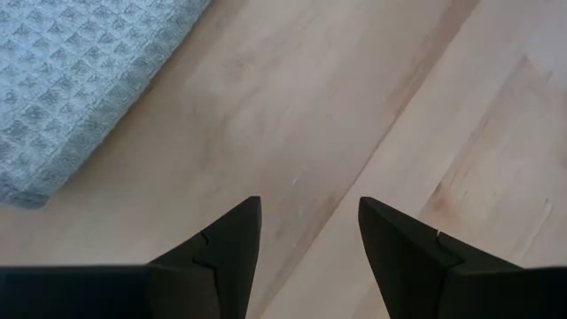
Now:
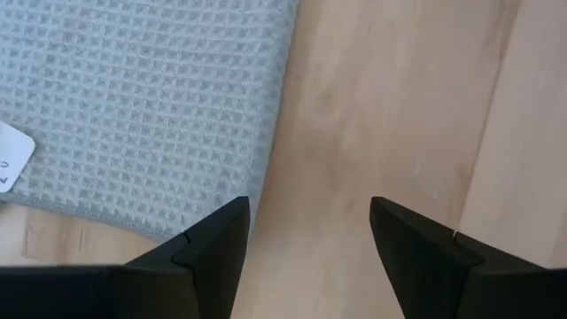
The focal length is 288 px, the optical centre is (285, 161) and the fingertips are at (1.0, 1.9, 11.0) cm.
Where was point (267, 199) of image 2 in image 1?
[107, 151]
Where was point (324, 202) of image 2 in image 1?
[184, 178]
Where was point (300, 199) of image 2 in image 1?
[154, 165]
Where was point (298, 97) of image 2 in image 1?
[207, 49]
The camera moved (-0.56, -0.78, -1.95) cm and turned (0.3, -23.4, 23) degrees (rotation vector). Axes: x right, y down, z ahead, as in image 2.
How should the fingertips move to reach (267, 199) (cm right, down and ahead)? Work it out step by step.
Match in image 1: (107, 151)
Lens distortion: small, but there's too little parallax to triangulate reliably
Estimated depth ≈ 15.3 cm
Right of the camera = (x - centre x) · depth / focal length = (267 - 285) · 15.3 / 288 = -1.0 cm
Down from the camera = (y - centre y) · depth / focal length = (199 - 161) · 15.3 / 288 = 2.0 cm
Offset = (right, down, depth) - fingertips = (-1.0, 2.0, 15.3) - (1.0, 1.9, 11.0) = (-2.0, 0.1, 4.3) cm
Would the fingertips close on that exact spot? no
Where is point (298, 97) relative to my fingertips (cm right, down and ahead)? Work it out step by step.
Match in image 1: (207, 49)
Lens distortion: small
Corrected for the turn = (207, 49) rotated by (-0.3, 23.4, -23) degrees = (288, 71)
Shift in y = 71 - 97 = -26 px
Pixels from centre = 71 - 161 = -90 px
Depth = (focal length · move down - pixels from centre · move ahead) / shift = (288 · (-0.78) - (-90) · (-1.95)) / (-26) = (-224.64 - 175.5) / (-26) = -400.14 / (-26) = 15.4 cm
Right of the camera = (x - centre x) · depth / focal length = (298 - 285) · 15.4 / 288 = 0.7 cm
Down from the camera = (y - centre y) · depth / focal length = (97 - 161) · 15.4 / 288 = -3.4 cm
Offset = (right, down, depth) - fingertips = (0.7, -3.4, 15.4) - (1.0, 1.9, 11.0) = (-0.3, -5.3, 4.4) cm
Would the fingertips close on that exact spot? no
